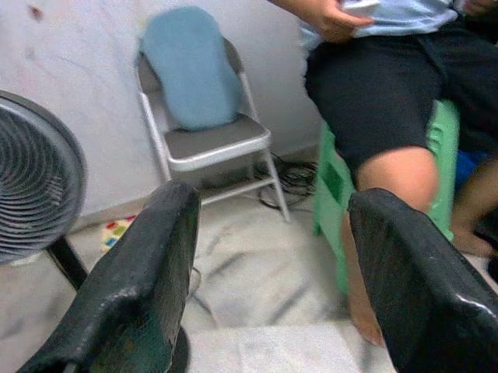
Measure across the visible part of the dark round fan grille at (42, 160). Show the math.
Actual span ~ 21.1 cm
Edges: (42, 108), (42, 249)
Apparent span = 249 - 108 = 141 px
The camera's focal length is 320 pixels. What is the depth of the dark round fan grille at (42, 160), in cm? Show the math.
Depth = focal length * actual span / apparent span = 320 * 21.1 / 141 = 47.9 cm
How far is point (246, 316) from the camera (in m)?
0.951
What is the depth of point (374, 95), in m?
0.591
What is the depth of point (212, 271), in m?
1.114
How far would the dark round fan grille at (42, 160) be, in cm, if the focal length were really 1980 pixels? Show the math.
Depth = focal length * actual span / apparent span = 1980 * 21.1 / 141 = 296.3 cm
